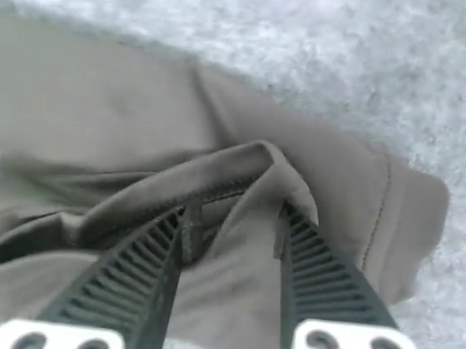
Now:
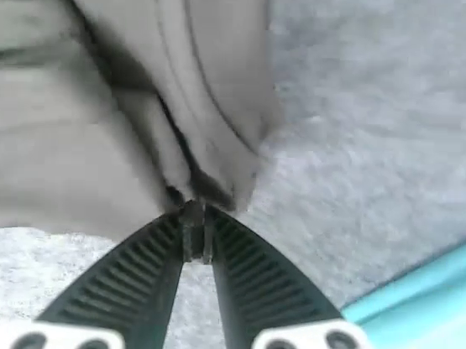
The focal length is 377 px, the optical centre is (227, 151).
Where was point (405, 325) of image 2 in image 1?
out of view
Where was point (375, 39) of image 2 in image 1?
[459, 246]
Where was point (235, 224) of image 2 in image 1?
on the gripper
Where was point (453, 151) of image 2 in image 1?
out of view
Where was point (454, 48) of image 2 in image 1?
out of view
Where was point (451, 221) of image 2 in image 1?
out of view
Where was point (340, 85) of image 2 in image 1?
[430, 273]
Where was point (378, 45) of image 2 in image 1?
[460, 250]
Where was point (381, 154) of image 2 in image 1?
[448, 327]
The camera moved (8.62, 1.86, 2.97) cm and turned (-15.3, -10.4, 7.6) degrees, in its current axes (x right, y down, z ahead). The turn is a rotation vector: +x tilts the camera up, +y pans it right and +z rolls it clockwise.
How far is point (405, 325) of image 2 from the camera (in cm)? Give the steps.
Same point in image 1: out of view, so can't triangulate
Depth ≈ 16.9 cm
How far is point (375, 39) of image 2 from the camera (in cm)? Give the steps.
Same point in image 1: (459, 246)
Lens distortion: small
Without the rotation = (459, 246) rotated by (15.3, 10.4, -7.6) degrees = (565, 110)
Parallax in x = 565 − 375 = 190 px
Pixels from centre = 565 − 227 = 338 px
Depth = (focal length × move right − pixels from centre × move ahead) ÷ parallax = (377 × 8.62 − 338 × 2.97) ÷ 190 = (3249.74 − 1003.86) ÷ 190 = 2245.88 ÷ 190 = 11.8 cm
